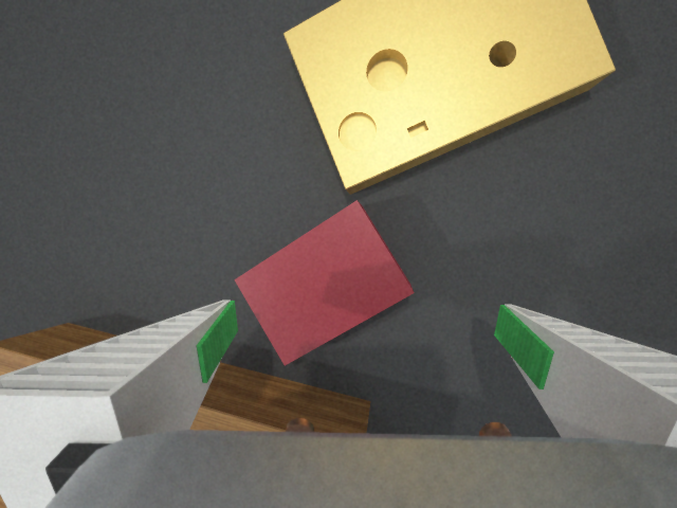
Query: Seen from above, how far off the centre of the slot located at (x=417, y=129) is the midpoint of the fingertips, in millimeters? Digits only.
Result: 87
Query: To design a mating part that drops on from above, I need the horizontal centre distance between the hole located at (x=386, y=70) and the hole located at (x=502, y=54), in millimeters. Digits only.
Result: 51
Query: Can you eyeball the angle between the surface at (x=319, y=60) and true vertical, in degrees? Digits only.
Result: 90
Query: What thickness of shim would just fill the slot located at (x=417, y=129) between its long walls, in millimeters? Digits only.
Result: 5
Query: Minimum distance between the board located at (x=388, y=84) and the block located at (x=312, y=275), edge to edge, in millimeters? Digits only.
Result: 8
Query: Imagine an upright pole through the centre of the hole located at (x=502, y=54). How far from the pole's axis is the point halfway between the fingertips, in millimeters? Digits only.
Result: 129
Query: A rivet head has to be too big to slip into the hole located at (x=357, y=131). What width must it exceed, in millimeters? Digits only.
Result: 19
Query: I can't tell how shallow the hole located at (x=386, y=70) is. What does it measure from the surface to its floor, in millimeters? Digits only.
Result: 7
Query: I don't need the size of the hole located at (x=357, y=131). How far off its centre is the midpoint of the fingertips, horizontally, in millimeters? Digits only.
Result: 85
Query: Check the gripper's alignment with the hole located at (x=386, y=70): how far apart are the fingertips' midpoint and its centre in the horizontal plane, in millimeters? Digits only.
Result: 113
